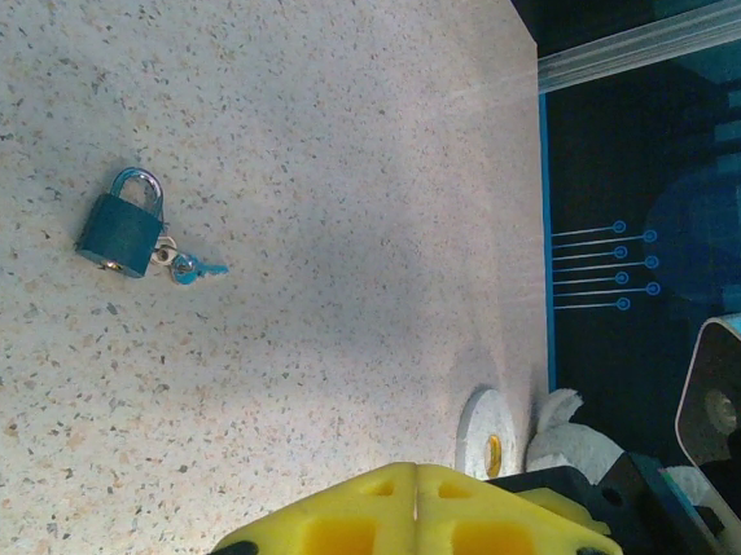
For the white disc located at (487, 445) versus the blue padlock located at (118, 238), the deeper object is the white disc.
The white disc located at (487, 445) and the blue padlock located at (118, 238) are 38.4 cm apart.
